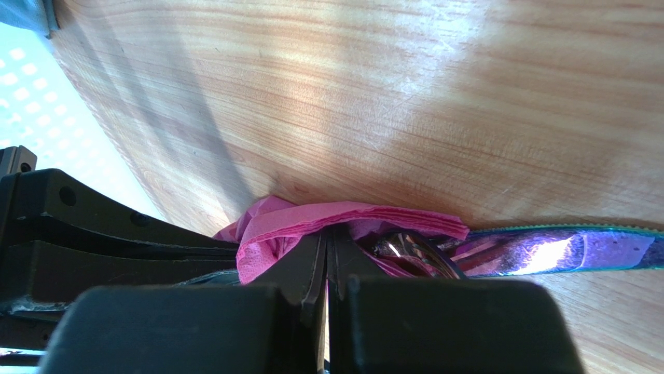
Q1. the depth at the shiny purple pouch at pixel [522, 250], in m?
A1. 0.093

